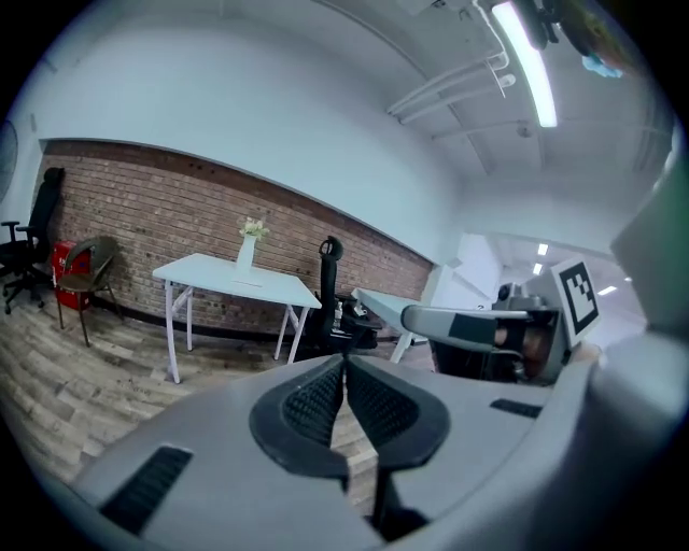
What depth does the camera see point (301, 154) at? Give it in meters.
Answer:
1.12 m
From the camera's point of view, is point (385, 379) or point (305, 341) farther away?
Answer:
point (305, 341)
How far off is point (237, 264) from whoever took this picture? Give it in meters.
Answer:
0.93 m
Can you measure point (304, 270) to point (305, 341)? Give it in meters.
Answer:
0.75 m
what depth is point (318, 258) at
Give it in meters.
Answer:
1.57 m
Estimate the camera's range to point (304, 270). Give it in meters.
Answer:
1.53 m
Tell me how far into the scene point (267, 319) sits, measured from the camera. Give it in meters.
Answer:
1.46 m
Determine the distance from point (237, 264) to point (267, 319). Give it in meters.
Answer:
0.73 m
